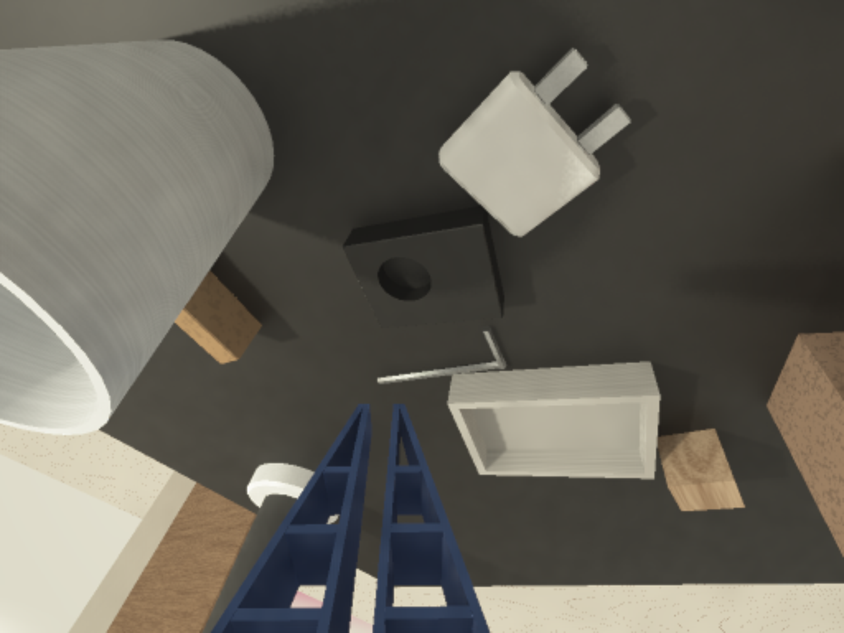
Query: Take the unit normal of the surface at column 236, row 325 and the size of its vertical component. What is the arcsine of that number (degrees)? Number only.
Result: 0
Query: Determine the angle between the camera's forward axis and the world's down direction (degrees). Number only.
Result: 44
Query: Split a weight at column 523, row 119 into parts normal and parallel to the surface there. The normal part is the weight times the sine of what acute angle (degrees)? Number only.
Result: 90
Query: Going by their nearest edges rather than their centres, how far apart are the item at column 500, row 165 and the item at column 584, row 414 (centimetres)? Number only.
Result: 9.1
